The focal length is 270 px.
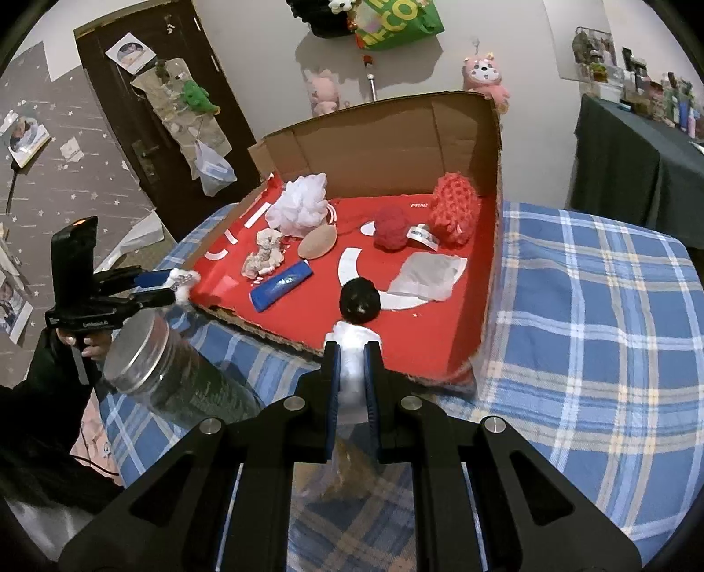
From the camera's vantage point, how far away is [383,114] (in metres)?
0.289

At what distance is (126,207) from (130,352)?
1.301 m

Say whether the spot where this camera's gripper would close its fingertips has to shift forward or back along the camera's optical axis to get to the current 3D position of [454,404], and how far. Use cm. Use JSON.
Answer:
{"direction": "forward", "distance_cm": 3.1}

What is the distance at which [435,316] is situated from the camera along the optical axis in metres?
0.215

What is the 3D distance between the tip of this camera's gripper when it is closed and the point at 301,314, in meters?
0.146

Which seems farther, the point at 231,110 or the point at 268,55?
the point at 231,110

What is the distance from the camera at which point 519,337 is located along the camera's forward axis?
6.87 inches

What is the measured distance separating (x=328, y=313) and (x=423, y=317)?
90 millimetres

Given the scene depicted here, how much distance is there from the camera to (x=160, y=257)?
1.121m

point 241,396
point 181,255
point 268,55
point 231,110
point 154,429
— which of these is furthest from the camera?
point 231,110

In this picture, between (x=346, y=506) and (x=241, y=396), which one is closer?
(x=346, y=506)

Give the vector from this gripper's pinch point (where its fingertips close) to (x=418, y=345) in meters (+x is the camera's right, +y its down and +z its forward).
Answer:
(0.052, 0.013, 0.072)

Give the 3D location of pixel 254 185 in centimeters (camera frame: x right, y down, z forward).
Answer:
(-62.8, -62.5, 163.5)

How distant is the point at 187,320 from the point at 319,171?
299mm

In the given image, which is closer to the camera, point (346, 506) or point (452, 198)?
point (346, 506)

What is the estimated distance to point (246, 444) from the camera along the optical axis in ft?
0.209

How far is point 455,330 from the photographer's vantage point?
0.653 feet

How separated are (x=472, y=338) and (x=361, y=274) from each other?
13.4cm

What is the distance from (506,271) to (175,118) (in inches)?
63.10

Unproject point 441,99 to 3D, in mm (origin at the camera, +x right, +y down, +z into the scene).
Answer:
(103, -201, 241)

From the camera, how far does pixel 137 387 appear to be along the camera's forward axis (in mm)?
106

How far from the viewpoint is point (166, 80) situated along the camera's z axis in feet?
3.010

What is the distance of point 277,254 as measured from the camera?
342 millimetres

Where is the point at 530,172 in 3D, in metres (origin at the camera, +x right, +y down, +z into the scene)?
(0.823, -0.492, 0.962)

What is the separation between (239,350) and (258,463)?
0.224 m

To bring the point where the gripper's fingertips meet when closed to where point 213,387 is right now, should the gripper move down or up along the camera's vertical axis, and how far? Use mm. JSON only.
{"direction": "down", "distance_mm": 34}

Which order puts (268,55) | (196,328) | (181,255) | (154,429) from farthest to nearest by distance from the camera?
(268,55) > (181,255) > (196,328) > (154,429)
